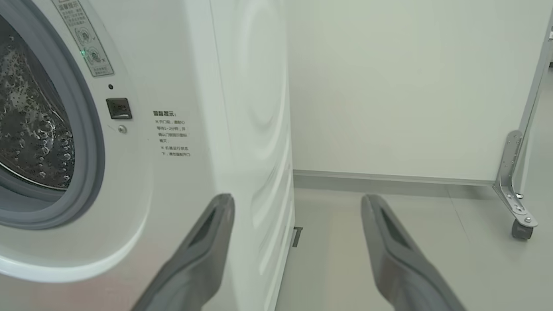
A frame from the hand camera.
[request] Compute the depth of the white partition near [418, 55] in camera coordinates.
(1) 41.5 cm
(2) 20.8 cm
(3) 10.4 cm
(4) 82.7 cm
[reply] (4) 82.7 cm
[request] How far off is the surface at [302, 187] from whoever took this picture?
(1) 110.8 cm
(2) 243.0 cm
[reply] (1) 110.8 cm
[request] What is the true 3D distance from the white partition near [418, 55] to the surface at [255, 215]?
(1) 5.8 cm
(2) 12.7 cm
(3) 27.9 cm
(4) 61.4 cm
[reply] (4) 61.4 cm
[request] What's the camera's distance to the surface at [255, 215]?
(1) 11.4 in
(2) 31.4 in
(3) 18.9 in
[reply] (3) 18.9 in
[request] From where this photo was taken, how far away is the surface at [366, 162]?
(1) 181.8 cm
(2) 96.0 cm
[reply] (2) 96.0 cm
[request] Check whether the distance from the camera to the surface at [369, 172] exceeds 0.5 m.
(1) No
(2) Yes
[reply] (2) Yes
